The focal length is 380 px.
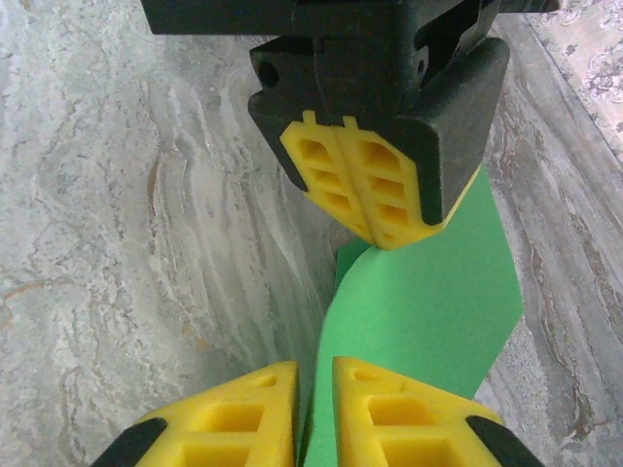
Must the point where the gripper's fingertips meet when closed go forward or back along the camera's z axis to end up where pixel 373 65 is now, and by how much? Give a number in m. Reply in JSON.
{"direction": "back", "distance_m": 0.024}

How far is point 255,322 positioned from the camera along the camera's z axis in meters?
0.146

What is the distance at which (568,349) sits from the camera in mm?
249

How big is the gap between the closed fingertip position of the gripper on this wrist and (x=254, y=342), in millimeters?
55

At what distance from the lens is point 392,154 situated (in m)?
0.089

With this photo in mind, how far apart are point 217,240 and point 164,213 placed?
23 mm

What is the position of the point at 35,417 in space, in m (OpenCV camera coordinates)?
(-0.076, 0.051, 0.104)

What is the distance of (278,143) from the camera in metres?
0.106

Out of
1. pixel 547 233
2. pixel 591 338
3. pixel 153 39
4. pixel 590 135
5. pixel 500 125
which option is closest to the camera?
pixel 153 39

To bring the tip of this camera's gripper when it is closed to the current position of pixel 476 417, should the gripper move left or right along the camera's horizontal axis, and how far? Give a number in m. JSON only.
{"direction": "right", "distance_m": 0.026}

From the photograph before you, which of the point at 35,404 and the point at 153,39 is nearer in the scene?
the point at 35,404

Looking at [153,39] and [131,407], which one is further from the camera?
[153,39]

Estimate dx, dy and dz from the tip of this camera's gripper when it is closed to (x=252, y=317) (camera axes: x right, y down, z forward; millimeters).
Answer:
(-24, -3, 53)

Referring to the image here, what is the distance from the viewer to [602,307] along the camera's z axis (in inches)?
11.60

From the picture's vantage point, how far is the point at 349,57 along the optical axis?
0.231 ft

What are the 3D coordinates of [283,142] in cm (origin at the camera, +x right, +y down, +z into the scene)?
(-0.8, -2.5, 10.4)

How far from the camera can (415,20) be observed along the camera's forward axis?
6.2 cm

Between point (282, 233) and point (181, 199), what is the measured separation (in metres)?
0.045

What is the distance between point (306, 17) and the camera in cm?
7.0

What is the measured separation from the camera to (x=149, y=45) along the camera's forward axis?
16.9cm

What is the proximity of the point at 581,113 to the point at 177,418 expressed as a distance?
0.549 meters

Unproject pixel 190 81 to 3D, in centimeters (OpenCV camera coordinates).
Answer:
(-5.6, -7.0, 17.3)

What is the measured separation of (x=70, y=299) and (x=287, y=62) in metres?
0.098

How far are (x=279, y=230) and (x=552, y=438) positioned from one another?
0.191 m

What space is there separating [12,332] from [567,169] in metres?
0.427

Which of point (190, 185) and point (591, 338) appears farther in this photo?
point (591, 338)

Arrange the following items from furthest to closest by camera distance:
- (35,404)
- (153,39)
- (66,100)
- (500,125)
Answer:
(500,125) → (153,39) → (66,100) → (35,404)
